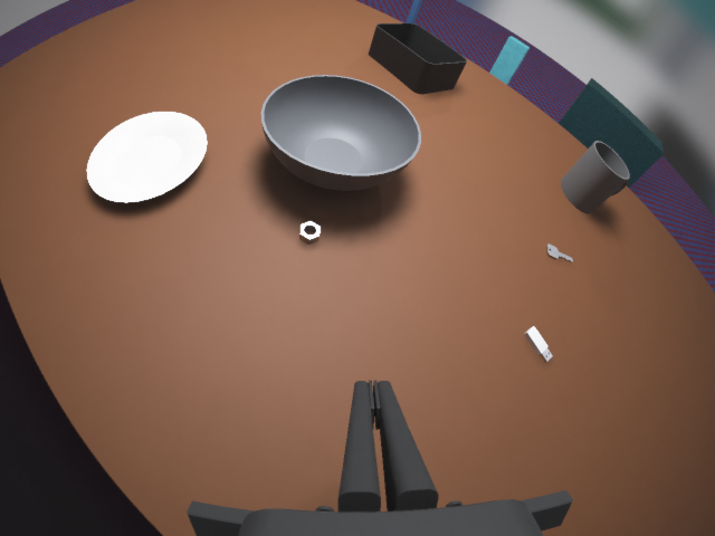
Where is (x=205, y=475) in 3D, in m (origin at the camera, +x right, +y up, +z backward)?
(-0.120, -0.163, -0.227)

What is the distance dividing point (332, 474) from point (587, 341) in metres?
0.338

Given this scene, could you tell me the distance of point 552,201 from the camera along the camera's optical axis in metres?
0.480

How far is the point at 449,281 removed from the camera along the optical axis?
1.194 ft

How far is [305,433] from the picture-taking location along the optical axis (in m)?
0.263

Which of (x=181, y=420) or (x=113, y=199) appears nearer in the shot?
(x=181, y=420)

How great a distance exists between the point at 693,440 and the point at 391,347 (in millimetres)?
551

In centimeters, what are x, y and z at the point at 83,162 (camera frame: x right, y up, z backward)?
(-34.0, 13.1, -33.1)

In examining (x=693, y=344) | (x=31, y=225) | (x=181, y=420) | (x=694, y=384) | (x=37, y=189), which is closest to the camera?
(x=181, y=420)

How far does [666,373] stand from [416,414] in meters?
0.437

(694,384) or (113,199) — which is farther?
(694,384)

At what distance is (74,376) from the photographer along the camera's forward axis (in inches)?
9.07

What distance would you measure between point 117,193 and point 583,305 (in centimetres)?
57.3

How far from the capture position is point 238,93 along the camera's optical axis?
1.442ft

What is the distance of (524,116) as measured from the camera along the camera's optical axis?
59.2cm

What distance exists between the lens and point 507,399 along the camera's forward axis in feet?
1.030

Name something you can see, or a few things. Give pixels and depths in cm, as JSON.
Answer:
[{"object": "nut", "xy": [310, 228], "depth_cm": 35.2}, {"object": "plate", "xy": [146, 156], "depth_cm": 35.0}, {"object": "bowl", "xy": [340, 132], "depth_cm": 42.8}, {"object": "mug", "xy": [594, 178], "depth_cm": 43.8}, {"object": "bin", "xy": [411, 64], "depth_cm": 50.1}, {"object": "plug", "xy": [539, 344], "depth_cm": 34.4}]

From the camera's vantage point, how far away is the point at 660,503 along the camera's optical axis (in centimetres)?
27.7
